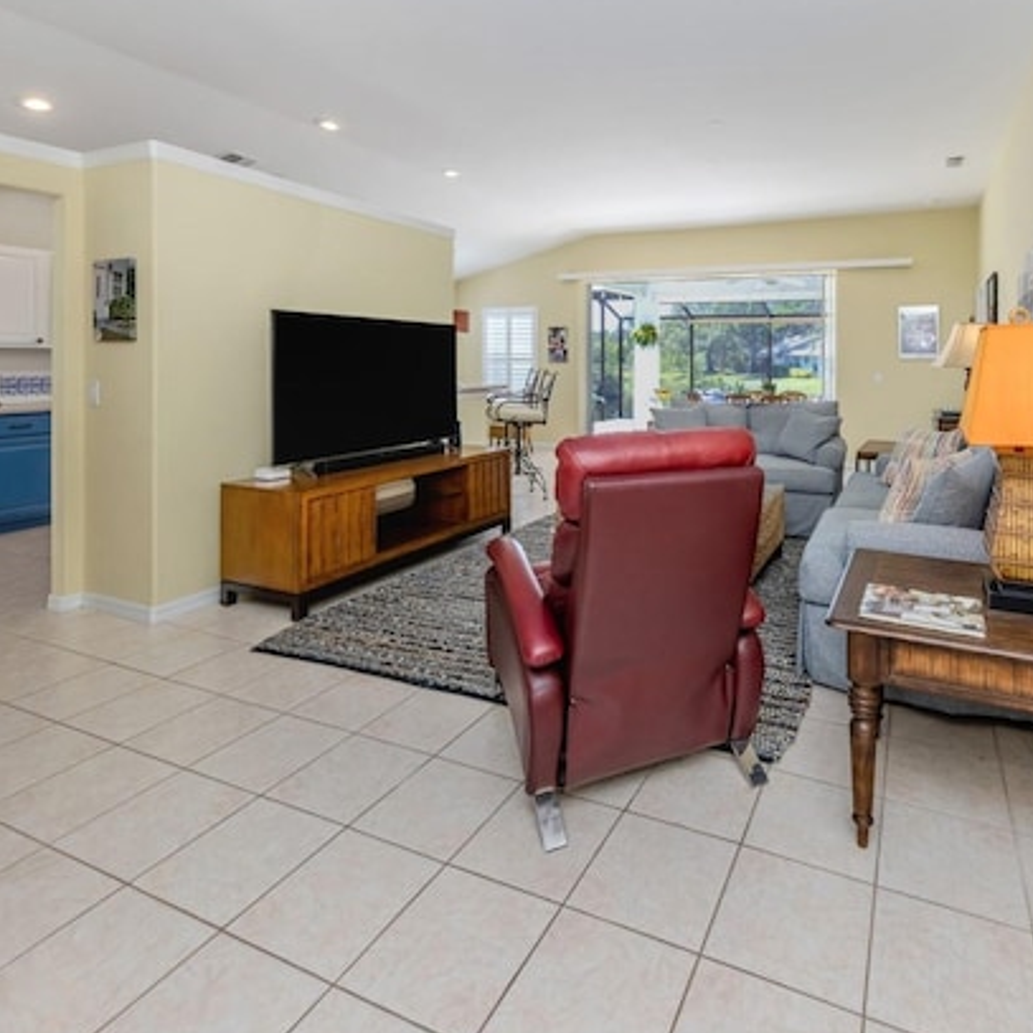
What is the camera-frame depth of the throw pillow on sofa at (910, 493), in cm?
353.1
